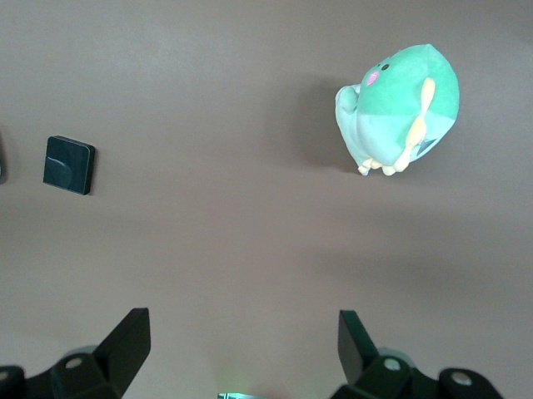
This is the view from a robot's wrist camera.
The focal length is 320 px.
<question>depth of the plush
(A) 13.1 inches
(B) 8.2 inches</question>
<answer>(A)</answer>
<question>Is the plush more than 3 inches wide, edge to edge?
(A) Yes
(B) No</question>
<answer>(A)</answer>
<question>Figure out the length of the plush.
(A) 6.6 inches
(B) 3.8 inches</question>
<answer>(A)</answer>
